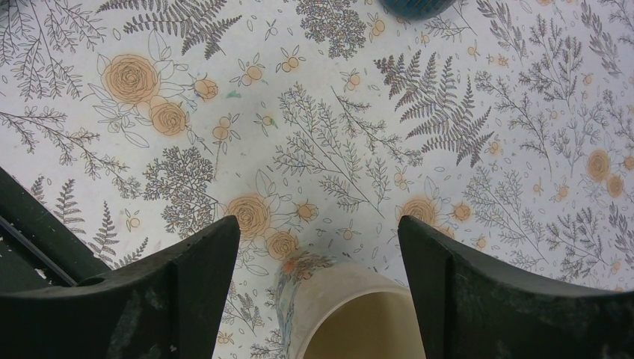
From the camera's point of view, which is nearer: the spot at [512, 330] or the mug seen at [347, 318]?
spot at [512, 330]
I'd like the distance from the camera to the spot at [311, 43]. (in cm) A rough figure will do.
30
Work out how far the spot at [512, 330] is from the mug seen at [347, 318]. (in cm) A rough figure will do.
25
What's the distance from my viewpoint to the flowery tabletop seen at [336, 111]? (in cm) A rough figure will do.
31
